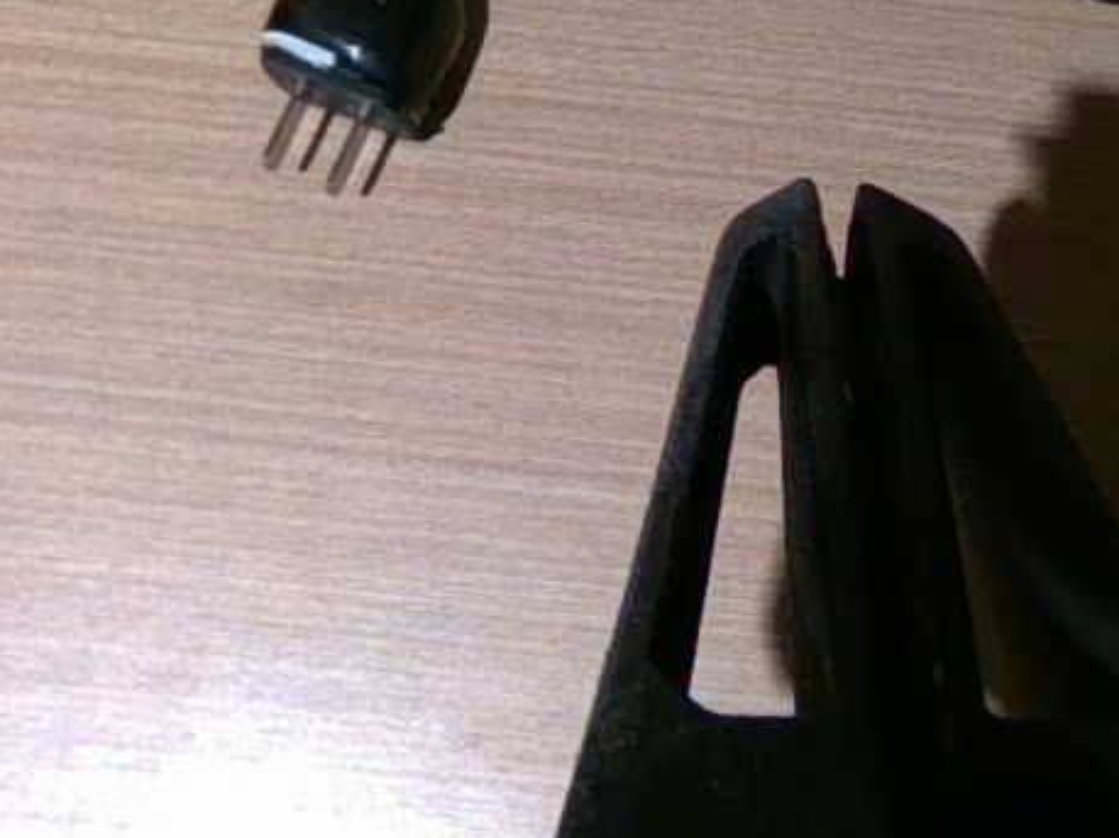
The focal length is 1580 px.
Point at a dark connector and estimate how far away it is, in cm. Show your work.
Pixel: (367, 23)
Edge pixels: (272, 12), (446, 77)
Apparent size = √((446 - 272)² + (77 - 12)²) = 186 px
Physical size ≈ 3.1 cm
Depth = focal length · physical size / apparent size = 1580 · 3.1 / 186 = 26.3 cm
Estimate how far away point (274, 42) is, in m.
0.266
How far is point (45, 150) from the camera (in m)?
0.285
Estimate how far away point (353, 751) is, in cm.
26.2
